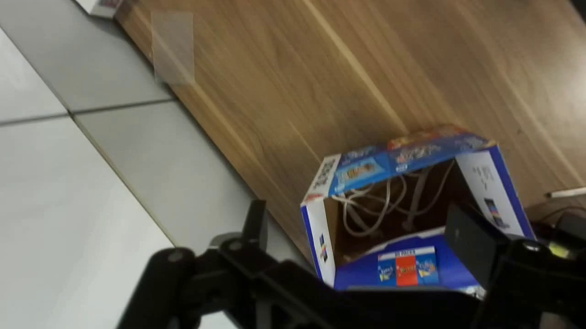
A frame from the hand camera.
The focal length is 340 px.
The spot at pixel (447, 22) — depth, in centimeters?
54.0 centimeters
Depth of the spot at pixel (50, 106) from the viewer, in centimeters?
47.2 centimeters
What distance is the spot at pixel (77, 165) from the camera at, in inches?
17.9 inches
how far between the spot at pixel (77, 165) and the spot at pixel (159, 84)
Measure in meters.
0.312 meters
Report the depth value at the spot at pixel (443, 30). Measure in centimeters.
54.4 centimeters
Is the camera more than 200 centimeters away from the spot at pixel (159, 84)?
no
